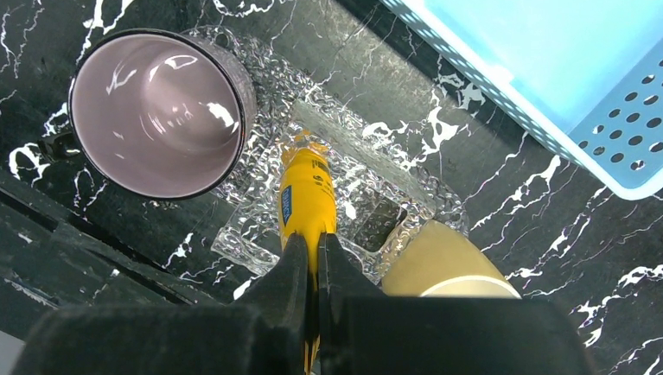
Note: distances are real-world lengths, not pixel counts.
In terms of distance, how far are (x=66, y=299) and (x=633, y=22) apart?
0.510 m

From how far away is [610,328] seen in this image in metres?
0.380

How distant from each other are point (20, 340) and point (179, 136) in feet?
0.866

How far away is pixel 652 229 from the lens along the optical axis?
342 millimetres

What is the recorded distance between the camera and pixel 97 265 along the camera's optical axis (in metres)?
0.318

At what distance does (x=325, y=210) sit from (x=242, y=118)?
67 mm

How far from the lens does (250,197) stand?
8.51 inches

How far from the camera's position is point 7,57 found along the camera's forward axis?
25.4 centimetres

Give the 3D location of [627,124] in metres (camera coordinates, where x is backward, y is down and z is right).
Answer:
(-0.264, -0.043, 0.205)

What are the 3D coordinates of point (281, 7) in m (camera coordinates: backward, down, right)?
(-0.257, -0.124, -0.035)

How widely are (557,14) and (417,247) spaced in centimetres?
19.4

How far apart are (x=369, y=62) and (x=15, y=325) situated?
1.274 feet

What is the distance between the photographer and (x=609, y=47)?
281 millimetres

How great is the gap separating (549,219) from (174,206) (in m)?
0.320

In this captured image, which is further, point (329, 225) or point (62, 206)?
point (62, 206)

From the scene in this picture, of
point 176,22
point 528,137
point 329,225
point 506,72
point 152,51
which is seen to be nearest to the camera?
point 329,225

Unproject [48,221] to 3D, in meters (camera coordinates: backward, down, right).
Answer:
(-0.300, 0.028, -0.235)

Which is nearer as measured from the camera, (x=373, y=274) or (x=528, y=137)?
(x=373, y=274)

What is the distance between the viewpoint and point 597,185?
1.059 ft

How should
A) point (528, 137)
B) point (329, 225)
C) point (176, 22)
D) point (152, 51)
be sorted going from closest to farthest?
point (329, 225)
point (152, 51)
point (176, 22)
point (528, 137)

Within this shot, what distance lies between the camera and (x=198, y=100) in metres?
0.263

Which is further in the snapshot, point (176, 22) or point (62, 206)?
point (62, 206)

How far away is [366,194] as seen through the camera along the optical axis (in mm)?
219
